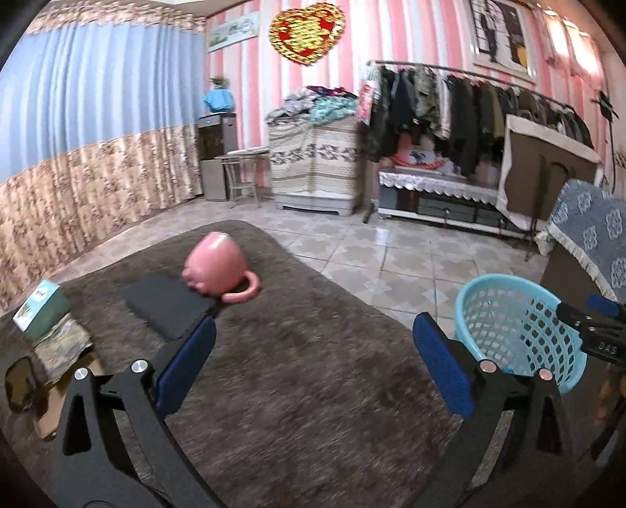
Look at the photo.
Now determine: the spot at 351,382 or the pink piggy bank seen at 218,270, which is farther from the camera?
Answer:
The pink piggy bank seen at 218,270
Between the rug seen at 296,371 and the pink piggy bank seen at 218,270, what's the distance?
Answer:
0.154 m
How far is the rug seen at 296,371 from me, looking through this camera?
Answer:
0.203 m
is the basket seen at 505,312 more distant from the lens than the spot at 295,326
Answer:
Yes
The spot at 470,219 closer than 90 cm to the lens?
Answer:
No
